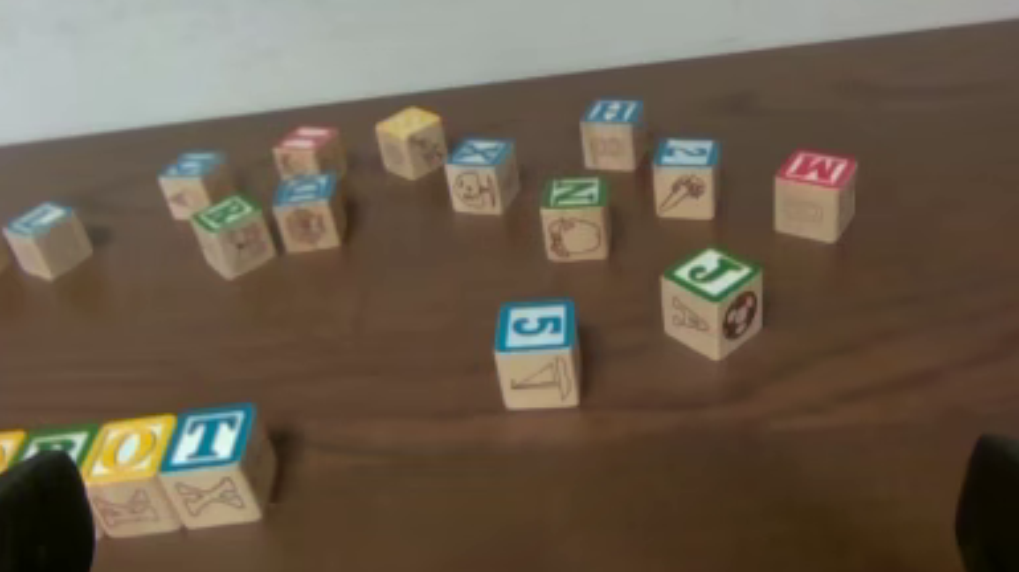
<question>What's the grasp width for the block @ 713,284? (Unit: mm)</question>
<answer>~39 millimetres.</answer>
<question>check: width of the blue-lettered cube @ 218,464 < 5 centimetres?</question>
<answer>Yes.</answer>
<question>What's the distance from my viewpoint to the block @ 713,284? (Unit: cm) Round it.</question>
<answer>~34 centimetres.</answer>
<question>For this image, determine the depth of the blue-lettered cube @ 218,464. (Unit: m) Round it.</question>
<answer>~0.30 metres.</answer>
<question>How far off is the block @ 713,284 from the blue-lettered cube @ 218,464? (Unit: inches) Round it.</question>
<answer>~8 inches.</answer>
